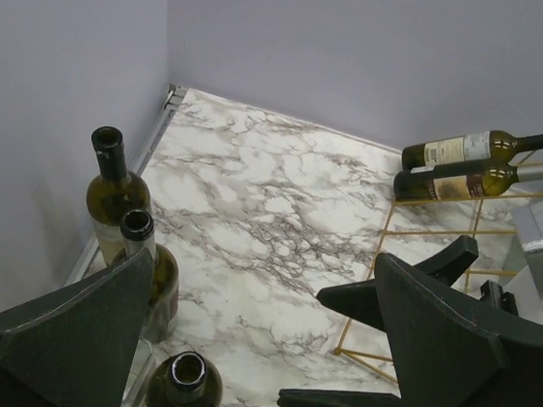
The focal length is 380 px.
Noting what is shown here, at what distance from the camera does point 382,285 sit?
138mm

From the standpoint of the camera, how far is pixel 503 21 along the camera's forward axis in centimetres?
66.0

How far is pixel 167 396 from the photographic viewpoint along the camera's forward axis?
0.328m

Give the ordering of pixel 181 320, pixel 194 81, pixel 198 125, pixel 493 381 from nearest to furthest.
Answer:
pixel 493 381
pixel 181 320
pixel 198 125
pixel 194 81

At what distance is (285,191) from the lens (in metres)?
0.767

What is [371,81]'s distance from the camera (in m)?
0.797

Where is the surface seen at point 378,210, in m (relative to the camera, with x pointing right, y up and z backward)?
(0.224, -0.014, -0.792)

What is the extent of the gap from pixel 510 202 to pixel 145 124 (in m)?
0.855

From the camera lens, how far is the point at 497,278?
74.5cm

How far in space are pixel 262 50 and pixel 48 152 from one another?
1.580 feet

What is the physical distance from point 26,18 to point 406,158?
705 mm

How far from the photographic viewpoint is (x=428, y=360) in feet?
0.312

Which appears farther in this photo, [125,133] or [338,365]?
[125,133]

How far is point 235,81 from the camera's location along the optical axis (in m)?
0.858

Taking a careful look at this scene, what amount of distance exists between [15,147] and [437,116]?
0.778 m

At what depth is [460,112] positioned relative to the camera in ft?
2.665

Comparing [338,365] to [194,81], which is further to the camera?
[194,81]

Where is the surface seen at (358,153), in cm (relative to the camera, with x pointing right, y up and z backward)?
(20.1, 11.4, -87.5)

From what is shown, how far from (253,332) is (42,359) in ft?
1.775

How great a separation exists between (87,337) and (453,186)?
723mm

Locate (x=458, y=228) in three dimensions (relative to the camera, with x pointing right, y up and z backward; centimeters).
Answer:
(40.5, -5.4, -80.9)

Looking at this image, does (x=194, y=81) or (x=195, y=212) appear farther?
(x=194, y=81)

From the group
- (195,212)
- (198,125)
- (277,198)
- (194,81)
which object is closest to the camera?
(195,212)
